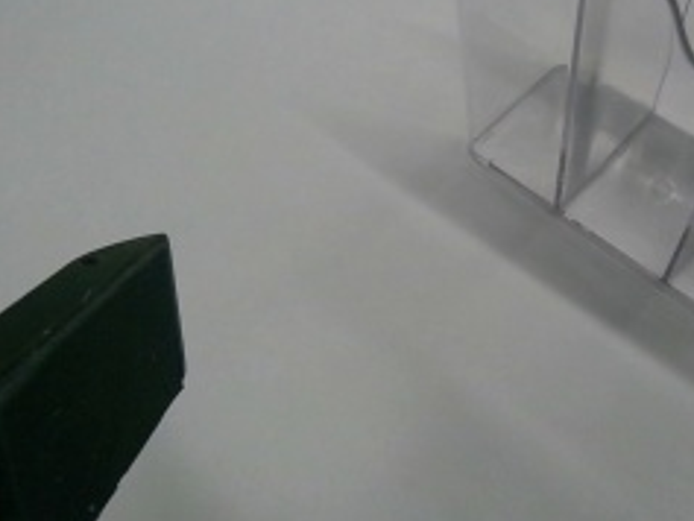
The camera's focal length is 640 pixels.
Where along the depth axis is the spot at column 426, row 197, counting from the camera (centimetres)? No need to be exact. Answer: About 22 cm
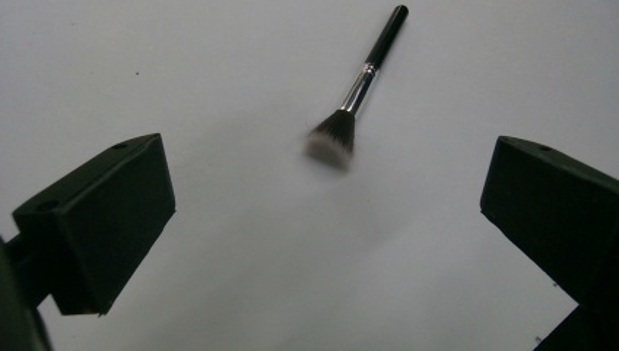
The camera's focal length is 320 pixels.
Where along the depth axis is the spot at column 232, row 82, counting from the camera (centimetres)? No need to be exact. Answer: About 21 cm
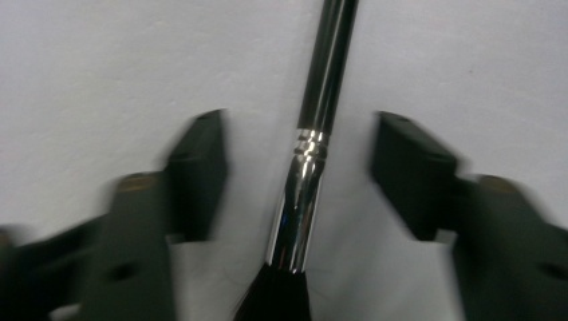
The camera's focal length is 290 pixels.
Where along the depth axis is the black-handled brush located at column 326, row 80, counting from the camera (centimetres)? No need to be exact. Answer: About 9 cm
